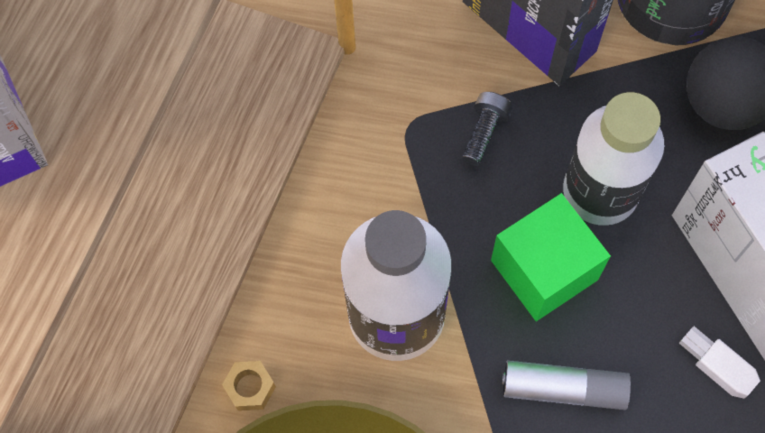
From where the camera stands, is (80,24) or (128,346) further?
(128,346)

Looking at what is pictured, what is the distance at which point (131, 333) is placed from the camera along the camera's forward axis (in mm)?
701

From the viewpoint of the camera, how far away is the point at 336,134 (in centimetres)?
75.2

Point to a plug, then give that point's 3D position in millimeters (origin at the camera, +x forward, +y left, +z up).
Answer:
(721, 363), at (684, -194, -84)

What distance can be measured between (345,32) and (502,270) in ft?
0.58

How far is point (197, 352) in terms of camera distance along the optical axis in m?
0.70

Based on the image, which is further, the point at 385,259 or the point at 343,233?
the point at 343,233

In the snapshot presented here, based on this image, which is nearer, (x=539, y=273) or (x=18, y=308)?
(x=18, y=308)

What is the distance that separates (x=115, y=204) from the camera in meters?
0.47

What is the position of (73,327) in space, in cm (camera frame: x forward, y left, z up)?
(70.3, 18.2, -6.5)

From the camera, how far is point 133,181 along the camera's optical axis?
734 millimetres

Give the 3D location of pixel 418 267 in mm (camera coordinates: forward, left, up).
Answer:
(597, -18, -25)

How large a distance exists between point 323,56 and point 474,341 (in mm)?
207

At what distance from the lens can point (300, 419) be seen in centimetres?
65.4

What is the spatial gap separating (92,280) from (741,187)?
1.236 ft

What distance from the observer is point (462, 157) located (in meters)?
0.73

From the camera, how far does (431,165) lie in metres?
0.74

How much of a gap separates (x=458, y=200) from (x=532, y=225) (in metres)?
0.07
